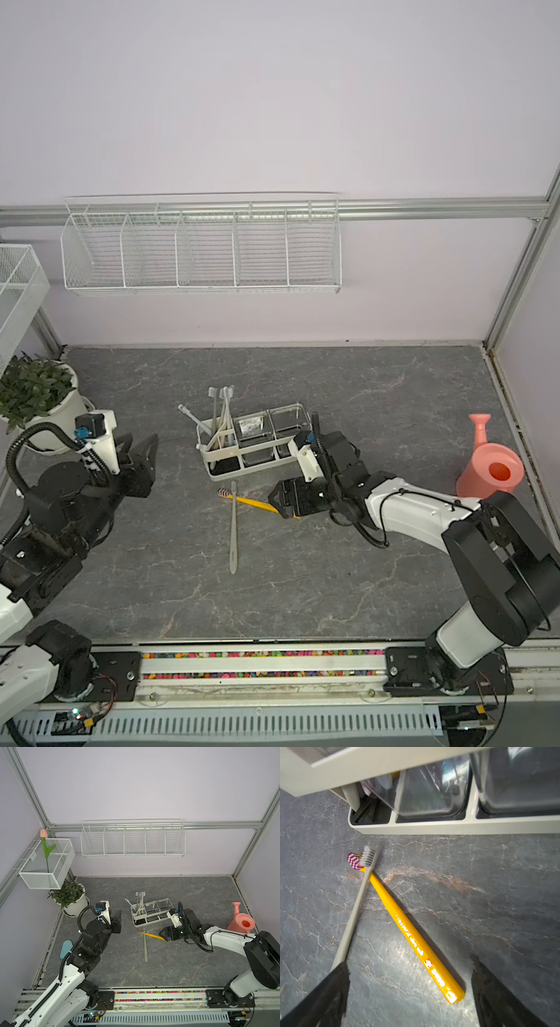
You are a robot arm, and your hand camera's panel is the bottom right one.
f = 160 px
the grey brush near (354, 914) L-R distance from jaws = 7 centimetres to the left
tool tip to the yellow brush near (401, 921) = 6 centimetres
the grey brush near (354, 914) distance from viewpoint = 18 centimetres
